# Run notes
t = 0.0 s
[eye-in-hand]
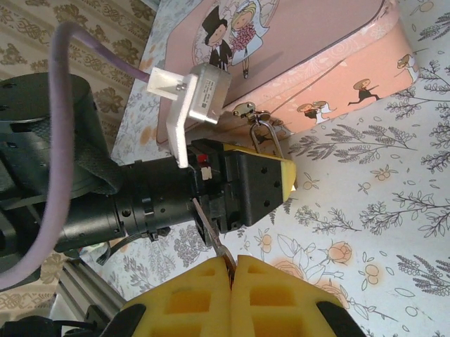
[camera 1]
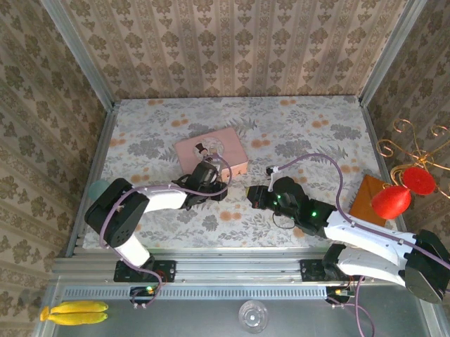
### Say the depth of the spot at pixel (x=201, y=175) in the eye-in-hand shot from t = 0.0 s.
About 19.0 cm

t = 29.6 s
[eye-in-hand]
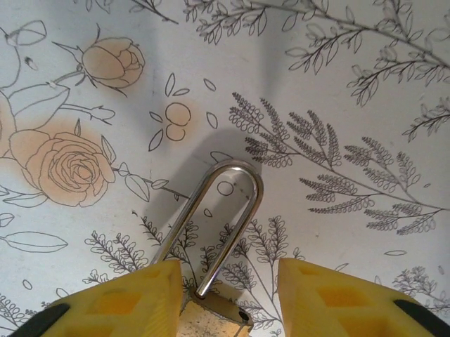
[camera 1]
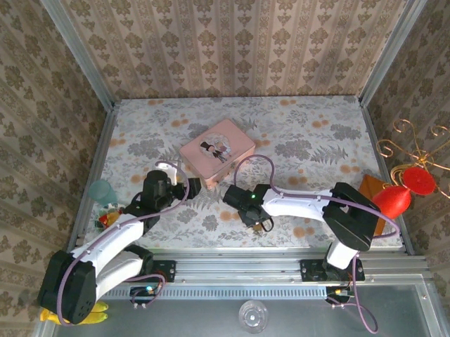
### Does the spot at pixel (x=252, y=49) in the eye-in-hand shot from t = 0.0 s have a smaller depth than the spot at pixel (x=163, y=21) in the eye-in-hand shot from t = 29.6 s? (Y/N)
N

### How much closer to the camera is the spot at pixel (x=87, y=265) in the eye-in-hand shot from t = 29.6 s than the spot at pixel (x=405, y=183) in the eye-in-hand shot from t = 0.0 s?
9.8 cm

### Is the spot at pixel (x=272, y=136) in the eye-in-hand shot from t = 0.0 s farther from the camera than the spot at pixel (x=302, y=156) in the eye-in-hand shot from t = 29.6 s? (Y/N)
Y

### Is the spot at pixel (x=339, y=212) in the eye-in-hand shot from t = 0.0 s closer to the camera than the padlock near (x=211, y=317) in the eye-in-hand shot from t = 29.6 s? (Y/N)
N

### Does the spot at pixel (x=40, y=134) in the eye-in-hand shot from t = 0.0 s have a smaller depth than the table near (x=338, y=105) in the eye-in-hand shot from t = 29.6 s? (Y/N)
N

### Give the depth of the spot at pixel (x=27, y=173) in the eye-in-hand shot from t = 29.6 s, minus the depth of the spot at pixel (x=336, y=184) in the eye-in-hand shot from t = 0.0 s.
-14.5 cm

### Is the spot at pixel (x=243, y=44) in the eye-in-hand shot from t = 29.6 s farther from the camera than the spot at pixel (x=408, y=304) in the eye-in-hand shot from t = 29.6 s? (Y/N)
Y

